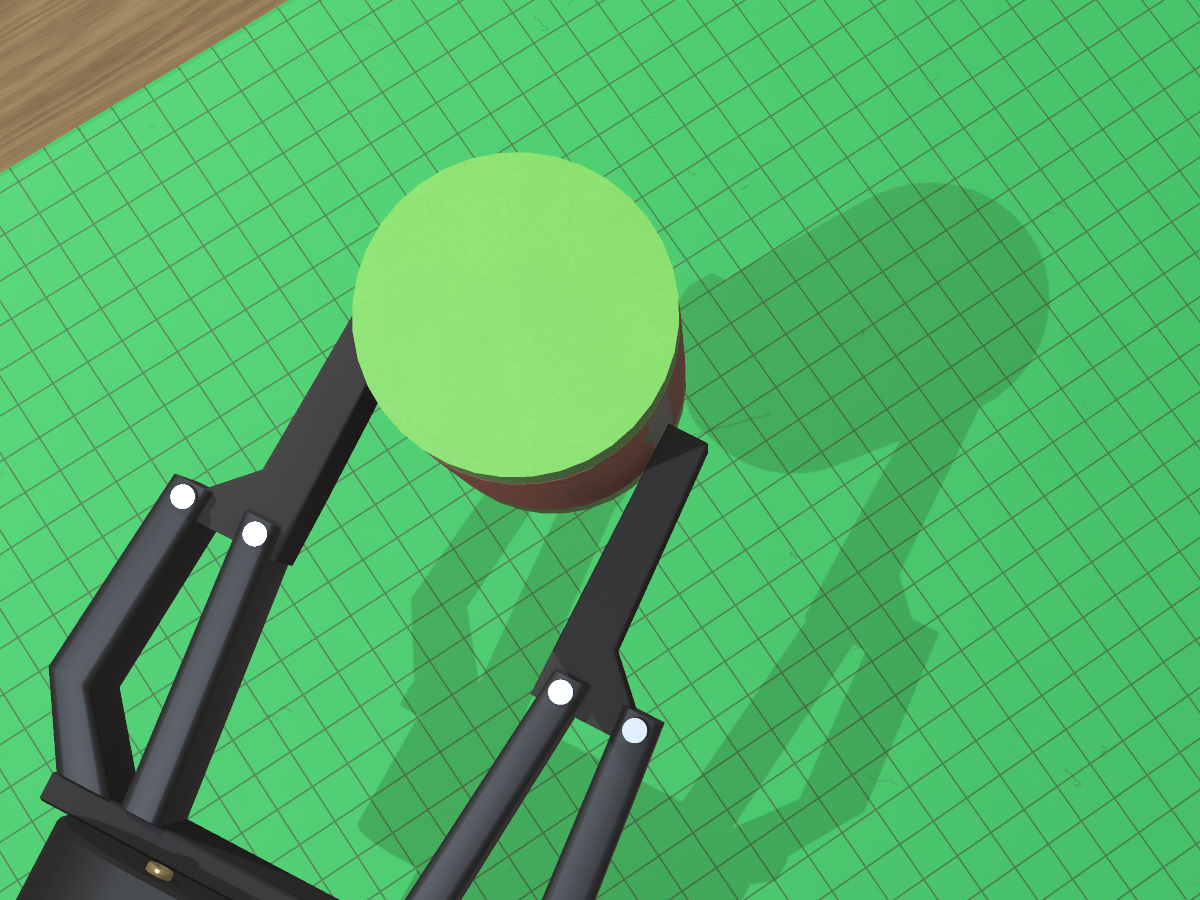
how far away is the spot at pixel (674, 639) from the camera in this shot
(Unit: centimeters) approximately 67.7 cm
Depth reading at the spot at pixel (610, 713)? (Unit: centimeters) approximately 45.7 cm
Using depth, how far is the spot at pixel (304, 471) from the bottle at pixel (524, 330)? (Unit: centimeters) approximately 7.6 cm
